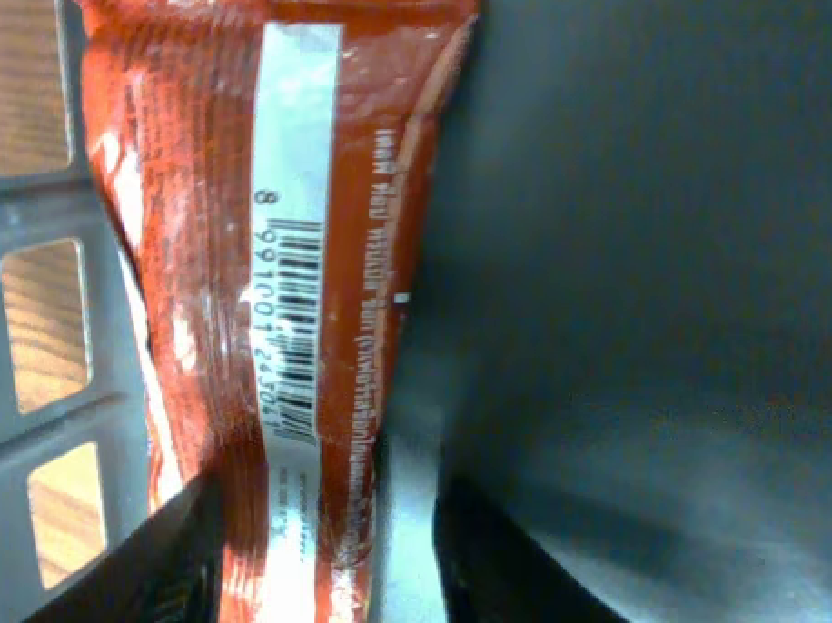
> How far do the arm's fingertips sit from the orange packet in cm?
approx. 6.5 cm
